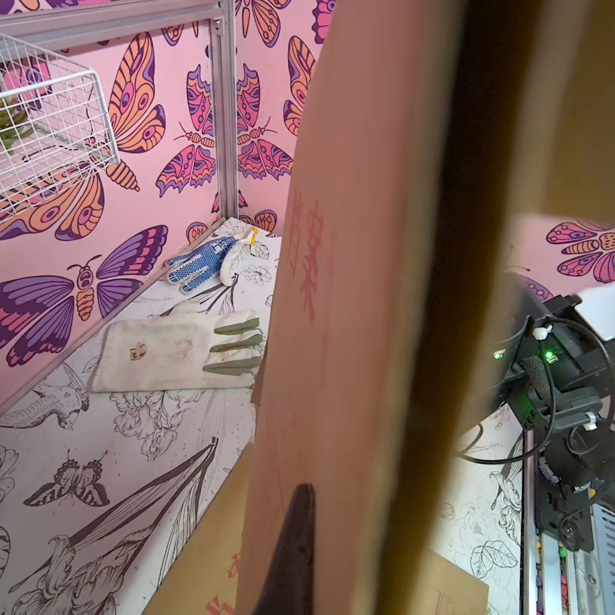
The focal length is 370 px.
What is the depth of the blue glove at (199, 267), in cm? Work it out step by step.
Actual size ≈ 13.2 cm
Opposite edges: (169, 281), (228, 254)
Size in the image = √((228 − 169)² + (281 − 254)²) = 65 px
Depth = focal length × actual size / size in the image = 370 × 13.2 / 65 = 75.1 cm
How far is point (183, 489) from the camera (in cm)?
47.9
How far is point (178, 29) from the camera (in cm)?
61.8
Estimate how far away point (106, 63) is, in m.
0.523
